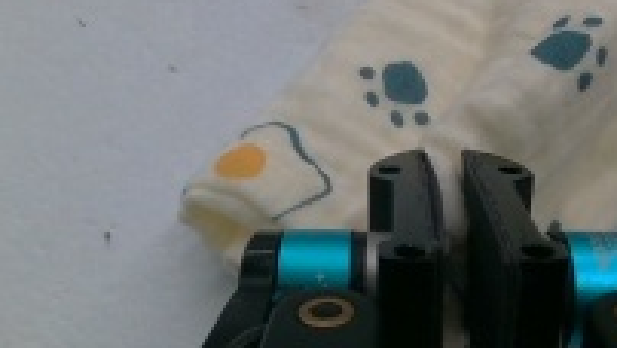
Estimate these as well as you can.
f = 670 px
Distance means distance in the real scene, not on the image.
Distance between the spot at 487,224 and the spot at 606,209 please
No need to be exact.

0.06 m.

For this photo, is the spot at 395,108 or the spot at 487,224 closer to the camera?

The spot at 487,224.

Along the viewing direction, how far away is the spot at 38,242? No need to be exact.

0.15 m.

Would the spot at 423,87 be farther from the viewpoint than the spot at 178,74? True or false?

False.

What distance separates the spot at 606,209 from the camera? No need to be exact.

0.13 m.

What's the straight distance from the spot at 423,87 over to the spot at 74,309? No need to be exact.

0.08 m.

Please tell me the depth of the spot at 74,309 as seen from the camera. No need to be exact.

0.14 m.

